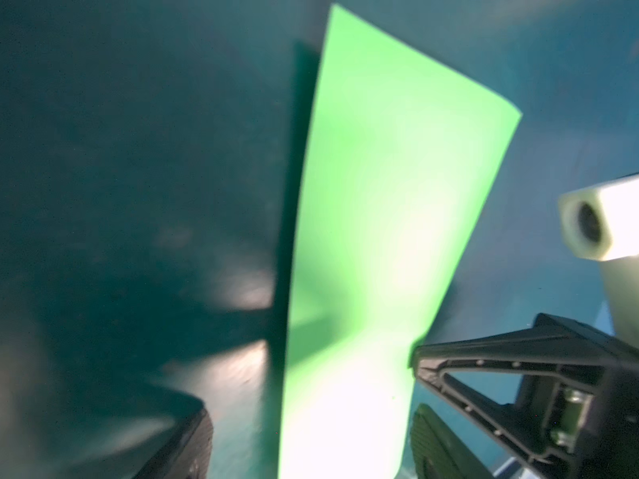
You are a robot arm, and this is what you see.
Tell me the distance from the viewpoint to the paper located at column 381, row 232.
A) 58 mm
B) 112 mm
B

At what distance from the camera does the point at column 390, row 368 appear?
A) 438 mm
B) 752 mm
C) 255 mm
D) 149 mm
D

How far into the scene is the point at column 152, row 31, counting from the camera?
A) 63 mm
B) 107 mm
A

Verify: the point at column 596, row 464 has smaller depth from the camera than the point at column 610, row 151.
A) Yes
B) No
A

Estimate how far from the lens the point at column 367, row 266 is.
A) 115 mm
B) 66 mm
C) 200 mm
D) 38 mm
A

